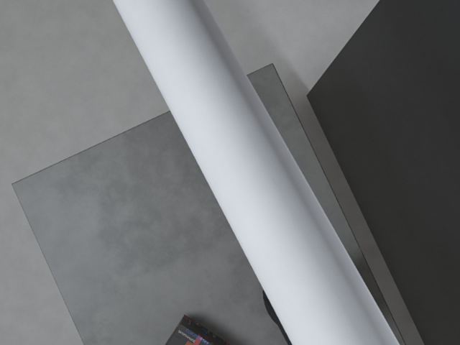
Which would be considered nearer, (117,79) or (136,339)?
(136,339)

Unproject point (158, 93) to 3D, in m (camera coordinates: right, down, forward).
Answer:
(-0.243, -0.268, 1.876)

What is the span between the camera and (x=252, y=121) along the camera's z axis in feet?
1.51

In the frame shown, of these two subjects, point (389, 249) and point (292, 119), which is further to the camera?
point (389, 249)

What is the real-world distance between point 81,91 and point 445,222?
126.4 cm

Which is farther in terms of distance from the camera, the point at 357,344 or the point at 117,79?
the point at 117,79

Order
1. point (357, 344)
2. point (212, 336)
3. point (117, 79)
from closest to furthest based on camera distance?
point (357, 344)
point (212, 336)
point (117, 79)

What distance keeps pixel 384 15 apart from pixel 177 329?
0.64 metres

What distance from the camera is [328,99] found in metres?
1.60

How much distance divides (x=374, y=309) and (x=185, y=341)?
541 mm

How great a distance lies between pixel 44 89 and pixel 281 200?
161.6 centimetres

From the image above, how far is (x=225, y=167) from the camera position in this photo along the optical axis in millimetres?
456

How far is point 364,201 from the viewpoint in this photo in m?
1.74

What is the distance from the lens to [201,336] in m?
0.92

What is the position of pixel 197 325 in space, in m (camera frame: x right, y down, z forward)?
(-0.057, 0.267, 0.966)

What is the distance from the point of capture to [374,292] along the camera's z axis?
0.98 m

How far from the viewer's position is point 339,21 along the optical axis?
1884 mm

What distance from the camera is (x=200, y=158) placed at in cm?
47.5

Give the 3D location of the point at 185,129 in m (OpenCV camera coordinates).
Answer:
(-0.038, -0.038, 0.481)

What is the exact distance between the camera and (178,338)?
35.93 inches

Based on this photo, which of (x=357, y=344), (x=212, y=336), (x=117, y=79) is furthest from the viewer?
(x=117, y=79)

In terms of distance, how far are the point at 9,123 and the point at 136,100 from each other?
0.44 meters

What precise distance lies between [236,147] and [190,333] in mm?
546
